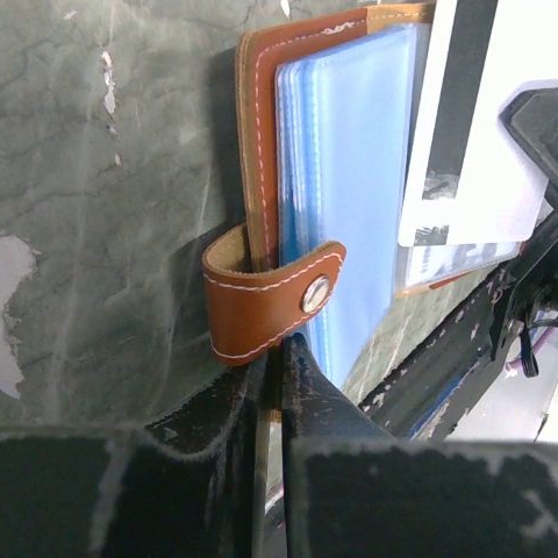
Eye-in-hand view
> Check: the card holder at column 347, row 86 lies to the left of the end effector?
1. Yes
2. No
2
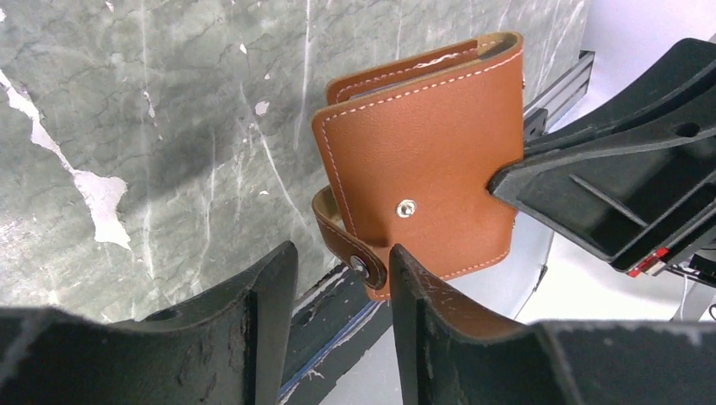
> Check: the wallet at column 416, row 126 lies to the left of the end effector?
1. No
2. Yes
1
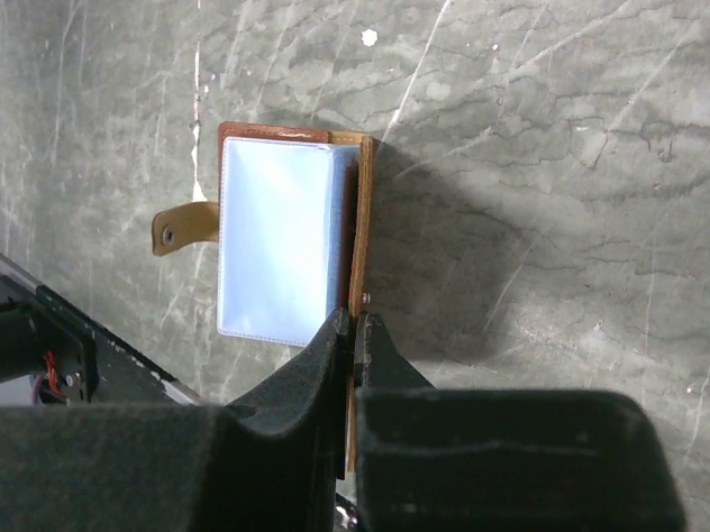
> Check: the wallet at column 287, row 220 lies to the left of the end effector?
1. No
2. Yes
2
